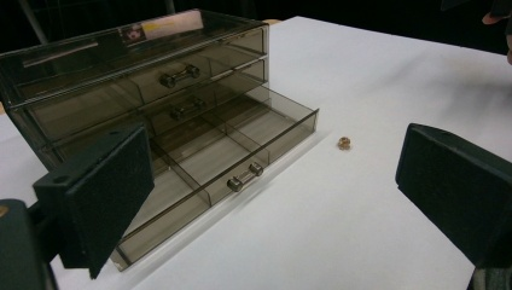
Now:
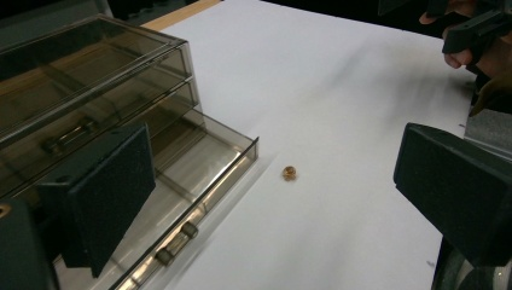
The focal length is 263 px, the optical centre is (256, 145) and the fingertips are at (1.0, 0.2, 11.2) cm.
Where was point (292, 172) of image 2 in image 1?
[347, 142]
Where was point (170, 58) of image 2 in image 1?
[252, 36]
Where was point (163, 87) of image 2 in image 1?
[237, 62]
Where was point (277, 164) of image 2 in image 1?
[332, 137]
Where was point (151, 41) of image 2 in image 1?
[234, 23]
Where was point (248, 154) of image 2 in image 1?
[307, 122]
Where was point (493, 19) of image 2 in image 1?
out of view
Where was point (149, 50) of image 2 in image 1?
[232, 28]
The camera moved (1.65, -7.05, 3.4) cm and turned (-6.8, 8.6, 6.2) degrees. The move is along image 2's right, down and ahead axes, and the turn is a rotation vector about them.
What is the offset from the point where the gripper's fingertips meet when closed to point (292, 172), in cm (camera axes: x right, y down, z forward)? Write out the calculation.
Match in image 1: (347, 142)
Lens distortion: small
Without the rotation = (347, 142) rotated by (6.8, -8.6, -6.2) degrees = (303, 104)
Disparity in y = 104 − 172 = -68 px
Pixels from centre = 104 − 145 = -41 px
Depth = (focal length × move down − pixels from centre × move ahead) / disparity = (263 × (-7.05) − (-41) × 3.4) / (-68) = (-1854.15 − (-139.4)) / (-68) = -1714.75 / (-68) = 25.2 cm
Right of the camera = (x − centre x) × depth / focal length = (292 − 256) × 25.2 / 263 = 3.4 cm
Down from the camera = (y − centre y) × depth / focal length = (172 − 145) × 25.2 / 263 = 2.6 cm
From the fingertips = (right, down, depth) − fingertips = (3.4, 2.6, 25.2) − (1.0, 0.2, 11.2) = (2.4, 2.4, 14.0) cm
If I closed now, would that point be between the fingertips? no
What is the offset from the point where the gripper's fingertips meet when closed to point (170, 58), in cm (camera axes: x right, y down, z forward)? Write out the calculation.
Match in image 1: (252, 36)
Lens distortion: small
Without the rotation = (252, 36) rotated by (6.8, -8.6, -6.2) degrees = (196, -2)
Disparity in y = -2 − 58 = -60 px
Pixels from centre = -2 − 145 = -147 px
Depth = (focal length × move down − pixels from centre × move ahead) / disparity = (263 × (-7.05) − (-147) × 3.4) / (-60) = (-1854.15 − (-499.8)) / (-60) = -1354.35 / (-60) = 22.6 cm
Right of the camera = (x − centre x) × depth / focal length = (170 − 256) × 22.6 / 263 = -7.4 cm
Down from the camera = (y − centre y) × depth / focal length = (58 − 145) × 22.6 / 263 = -7.5 cm
From the fingertips = (right, down, depth) − fingertips = (-7.4, -7.5, 22.6) − (1.0, 0.2, 11.2) = (-8.4, -7.7, 11.4) cm
If I closed now, would that point be between the fingertips? no
